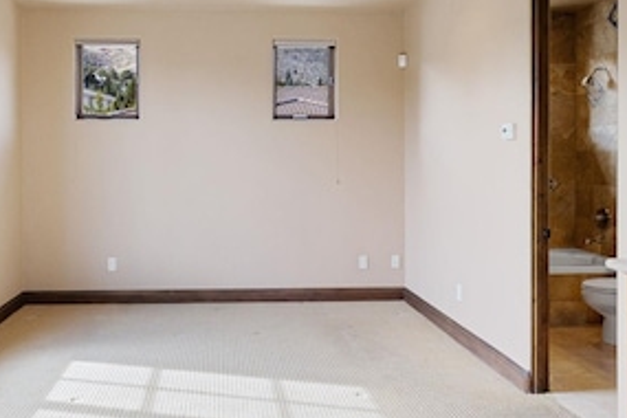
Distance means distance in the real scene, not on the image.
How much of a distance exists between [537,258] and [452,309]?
1.30m

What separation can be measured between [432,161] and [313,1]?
1692mm

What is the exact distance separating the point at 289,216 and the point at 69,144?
82.1 inches

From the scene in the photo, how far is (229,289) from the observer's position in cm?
566

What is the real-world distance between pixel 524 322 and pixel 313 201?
8.07 feet

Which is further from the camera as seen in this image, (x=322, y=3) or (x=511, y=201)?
(x=322, y=3)

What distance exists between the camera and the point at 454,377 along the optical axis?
12.8 feet

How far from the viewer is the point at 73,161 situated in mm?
5340

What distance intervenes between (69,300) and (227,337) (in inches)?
70.7

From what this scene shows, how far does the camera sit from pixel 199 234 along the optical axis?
18.3 feet

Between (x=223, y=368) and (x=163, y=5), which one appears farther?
(x=163, y=5)

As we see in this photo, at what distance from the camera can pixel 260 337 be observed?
4.57 metres

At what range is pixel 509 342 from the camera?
3.87 m

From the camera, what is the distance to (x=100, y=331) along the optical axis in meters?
4.64

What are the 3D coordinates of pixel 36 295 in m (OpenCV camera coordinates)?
(-2.50, 0.77, 5.38)

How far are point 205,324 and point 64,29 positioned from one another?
2857mm

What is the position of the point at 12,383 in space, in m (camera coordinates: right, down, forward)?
(-1.76, 1.01, 3.50)

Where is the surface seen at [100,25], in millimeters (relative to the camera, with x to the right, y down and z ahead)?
(-1916, -1638, 5265)

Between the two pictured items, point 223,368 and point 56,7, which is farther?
point 56,7

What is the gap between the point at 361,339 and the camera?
15.1 ft

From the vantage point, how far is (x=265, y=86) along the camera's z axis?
18.2ft
